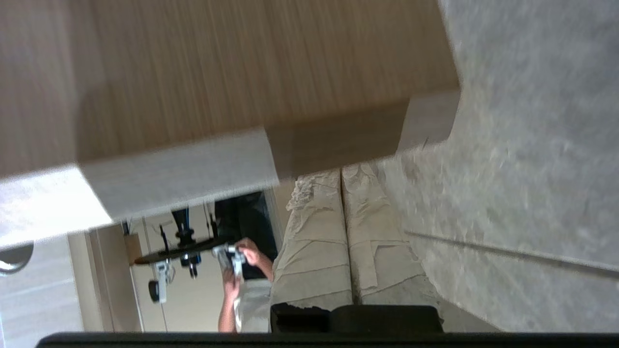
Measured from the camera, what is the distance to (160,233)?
1575 millimetres

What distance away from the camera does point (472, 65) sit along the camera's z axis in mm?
170

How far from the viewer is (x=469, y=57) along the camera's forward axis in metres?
0.167
